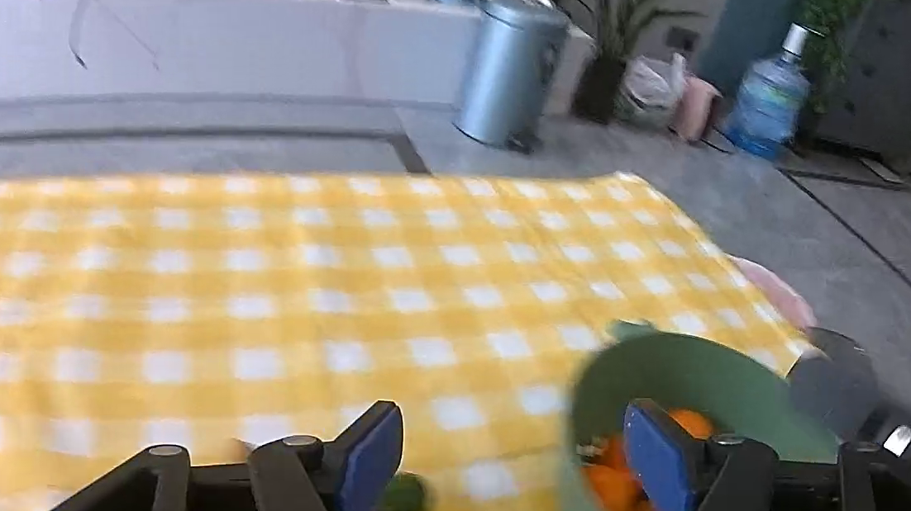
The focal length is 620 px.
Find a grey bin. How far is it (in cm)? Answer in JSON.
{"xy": [521, 37], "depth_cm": 152.1}
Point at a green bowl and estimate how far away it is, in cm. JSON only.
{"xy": [705, 376], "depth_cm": 39.0}
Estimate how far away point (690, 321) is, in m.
0.533
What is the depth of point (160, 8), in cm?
127.2
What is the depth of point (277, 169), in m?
1.304
